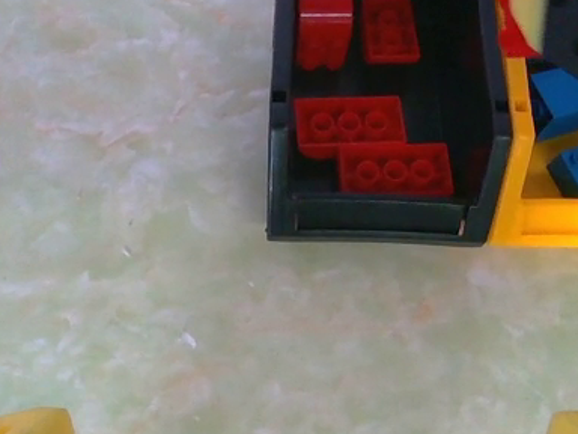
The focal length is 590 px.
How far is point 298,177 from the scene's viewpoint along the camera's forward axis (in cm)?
35.7

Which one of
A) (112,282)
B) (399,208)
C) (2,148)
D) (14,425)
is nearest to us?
(14,425)

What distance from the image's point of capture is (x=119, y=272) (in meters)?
0.34

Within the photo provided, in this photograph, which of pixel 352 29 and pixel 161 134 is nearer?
pixel 161 134

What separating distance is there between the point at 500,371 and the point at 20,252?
27.8cm

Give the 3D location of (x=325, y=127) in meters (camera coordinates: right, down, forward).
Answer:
(0.022, -0.053, 0.352)

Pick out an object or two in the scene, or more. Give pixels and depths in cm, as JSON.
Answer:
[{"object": "black bin", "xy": [378, 223], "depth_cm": 31.6}]

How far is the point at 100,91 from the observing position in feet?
1.23

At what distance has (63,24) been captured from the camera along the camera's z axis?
392 mm

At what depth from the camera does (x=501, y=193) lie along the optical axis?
30.5 centimetres

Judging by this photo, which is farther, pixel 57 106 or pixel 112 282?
pixel 57 106

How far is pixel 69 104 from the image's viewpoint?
0.37m

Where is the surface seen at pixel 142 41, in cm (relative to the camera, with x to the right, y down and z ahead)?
(-9.6, -11.5, 39.0)

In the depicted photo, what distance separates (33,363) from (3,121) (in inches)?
5.91

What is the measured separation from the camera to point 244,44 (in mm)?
394

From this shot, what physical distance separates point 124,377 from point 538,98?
0.29 metres

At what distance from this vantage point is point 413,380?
1.056 feet

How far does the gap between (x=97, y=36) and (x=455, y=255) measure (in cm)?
26.8
